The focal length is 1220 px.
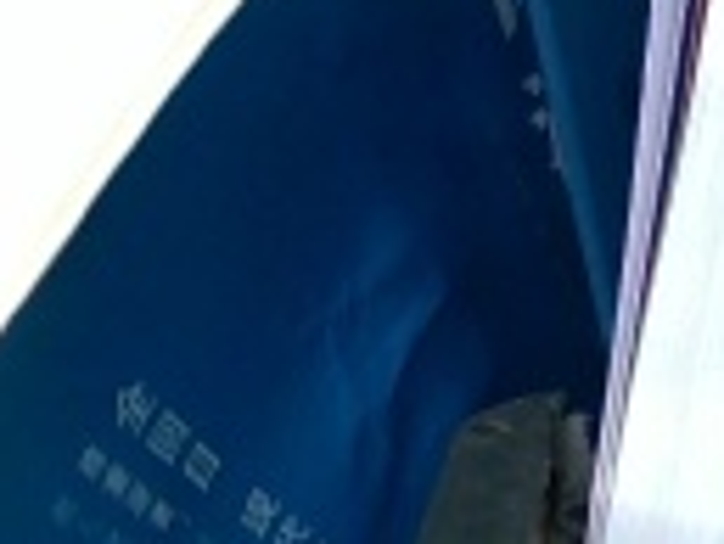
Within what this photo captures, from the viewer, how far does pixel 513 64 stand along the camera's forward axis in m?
0.178

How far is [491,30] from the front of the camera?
0.562 ft

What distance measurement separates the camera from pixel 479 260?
18.0 centimetres

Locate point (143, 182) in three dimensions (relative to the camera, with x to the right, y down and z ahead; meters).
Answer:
(-0.020, -0.008, 0.128)

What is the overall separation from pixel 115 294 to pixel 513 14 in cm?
7.6

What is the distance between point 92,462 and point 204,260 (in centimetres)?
2.4

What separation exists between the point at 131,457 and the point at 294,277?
1.18 inches

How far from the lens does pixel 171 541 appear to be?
0.450ft

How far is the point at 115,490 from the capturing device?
0.429ft

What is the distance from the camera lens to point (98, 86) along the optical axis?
0.135 metres

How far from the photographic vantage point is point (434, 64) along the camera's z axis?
0.533 ft

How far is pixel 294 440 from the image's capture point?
0.152 metres

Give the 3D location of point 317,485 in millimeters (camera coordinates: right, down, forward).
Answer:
(-5, 27, 155)

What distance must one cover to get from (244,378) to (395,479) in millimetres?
34

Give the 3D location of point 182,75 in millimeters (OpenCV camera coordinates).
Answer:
(-17, -19, 130)

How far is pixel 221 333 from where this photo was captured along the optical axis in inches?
5.54
